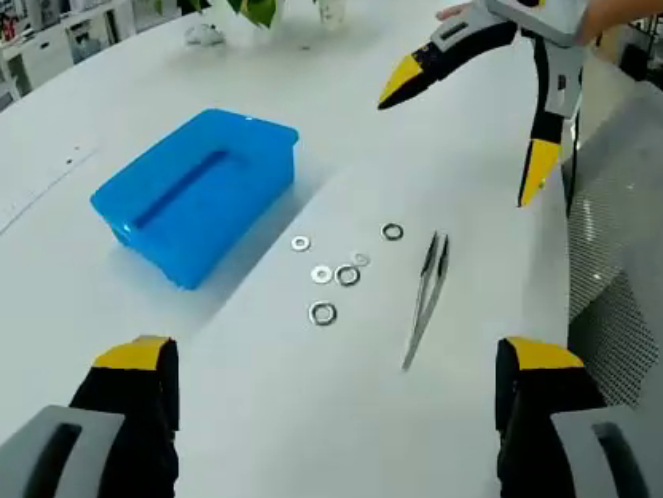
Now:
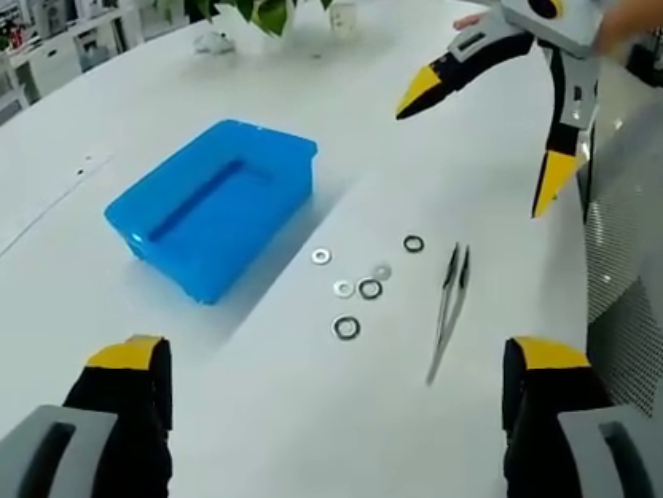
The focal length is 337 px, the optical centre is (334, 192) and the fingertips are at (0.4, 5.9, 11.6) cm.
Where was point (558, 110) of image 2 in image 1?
[542, 100]
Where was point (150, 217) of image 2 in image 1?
[135, 205]
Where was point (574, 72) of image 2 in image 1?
[558, 61]
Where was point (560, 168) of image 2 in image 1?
[544, 156]
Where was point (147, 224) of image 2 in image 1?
[132, 211]
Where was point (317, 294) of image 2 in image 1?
[296, 280]
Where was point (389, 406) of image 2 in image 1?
[367, 394]
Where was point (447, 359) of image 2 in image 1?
[424, 346]
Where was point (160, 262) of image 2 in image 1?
[143, 248]
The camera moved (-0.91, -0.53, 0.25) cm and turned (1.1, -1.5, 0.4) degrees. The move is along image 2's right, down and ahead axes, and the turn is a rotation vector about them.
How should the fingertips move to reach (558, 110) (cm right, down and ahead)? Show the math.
Same point in image 1: (542, 100)
Lens distortion: too large to triangulate
Depth by eye: about 19.5 cm
Right of the camera: about 15.9 cm
Down from the camera: about -5.8 cm
From the fingertips = (right, down, depth) - fingertips = (15.9, -5.8, 19.5) - (0.4, 5.9, 11.6) = (15.5, -11.7, 7.9) cm
Between the fingers? no
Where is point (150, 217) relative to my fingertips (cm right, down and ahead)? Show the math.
Same point in image 1: (135, 205)
Lens distortion: too large to triangulate
Depth by eye: about 28.1 cm
Right of the camera: about -17.2 cm
Down from the camera: about 2.4 cm
From the fingertips = (right, down, depth) - fingertips = (-17.2, 2.4, 28.1) - (0.4, 5.9, 11.6) = (-17.6, -3.5, 16.5) cm
Between the fingers? no
